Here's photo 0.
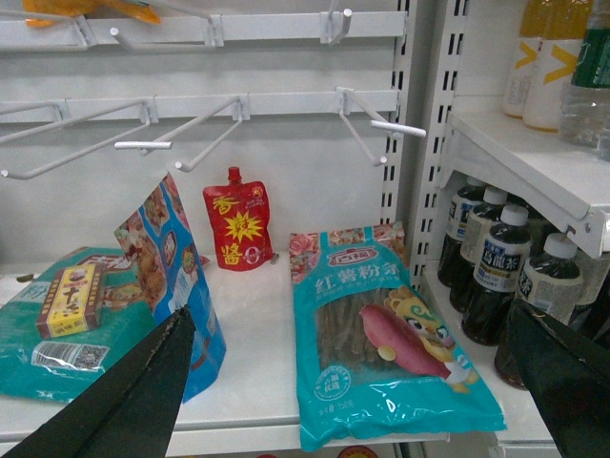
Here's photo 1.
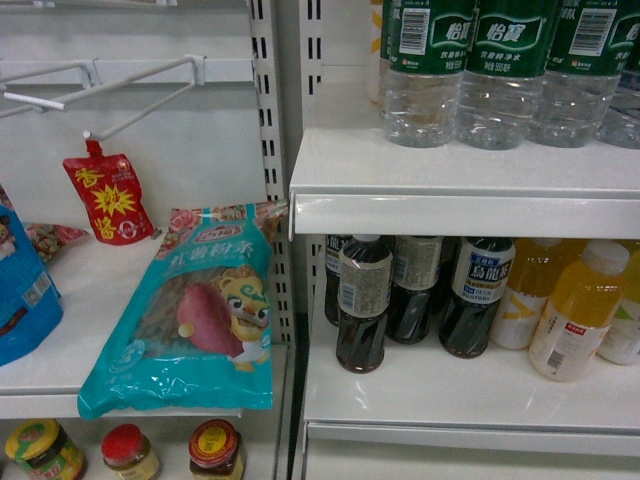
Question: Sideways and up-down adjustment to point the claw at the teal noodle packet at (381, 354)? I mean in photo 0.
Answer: 0.069 m to the right, 0.256 m down.

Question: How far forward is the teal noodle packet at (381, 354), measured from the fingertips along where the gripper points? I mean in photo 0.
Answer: ~0.224 m.

